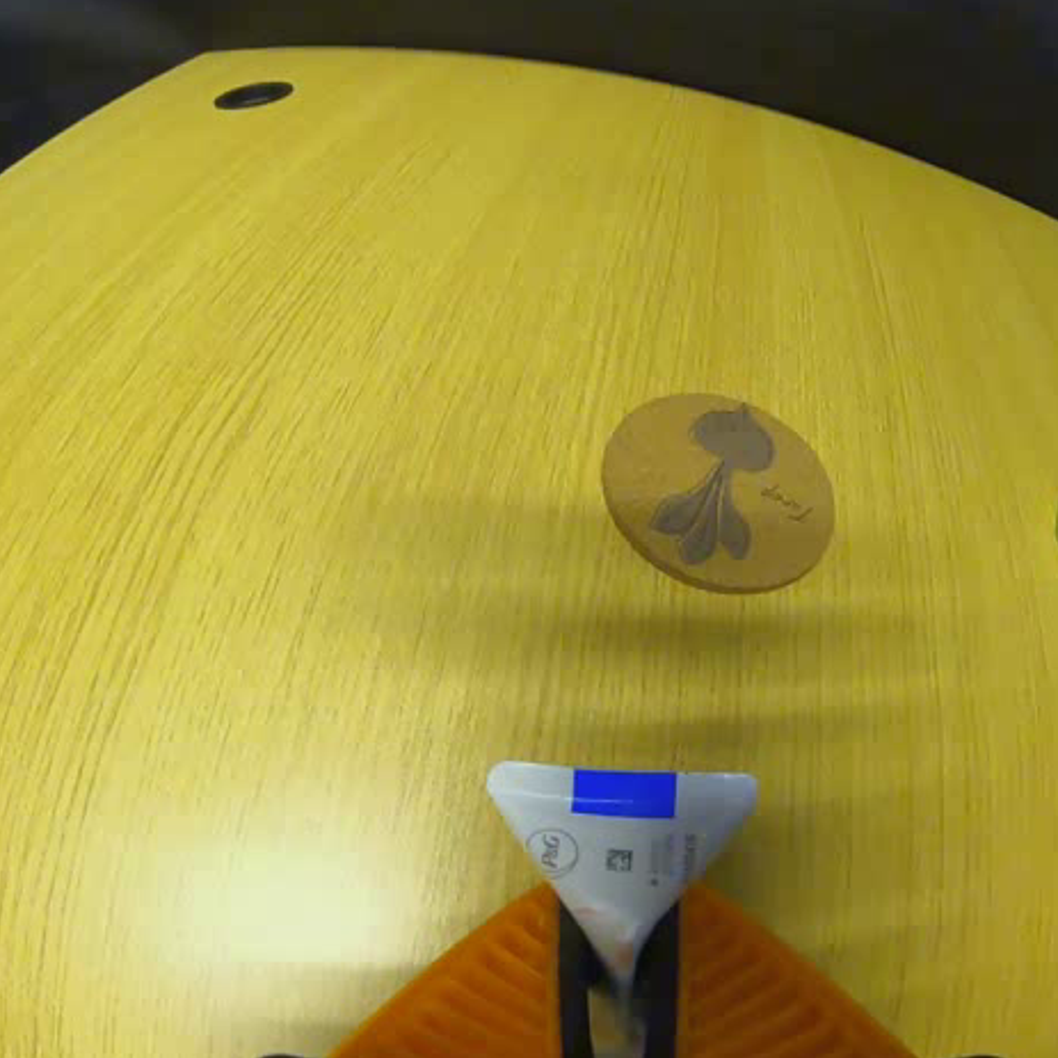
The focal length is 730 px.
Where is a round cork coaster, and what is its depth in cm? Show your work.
Location: (718, 494)
Opposite edges: (611, 439), (826, 547)
Span in pixels = sqrt((826 - 611)^2 + (547 - 439)^2) = 241 px
True span ≈ 8.2 cm
Depth = focal length * true span / span in pixels = 730 * 8.2 / 241 = 24.8 cm
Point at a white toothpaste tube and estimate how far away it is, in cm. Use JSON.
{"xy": [627, 832], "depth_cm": 12.6}
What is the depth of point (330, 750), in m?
0.169
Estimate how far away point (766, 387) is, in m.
0.267
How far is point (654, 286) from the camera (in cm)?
28.1
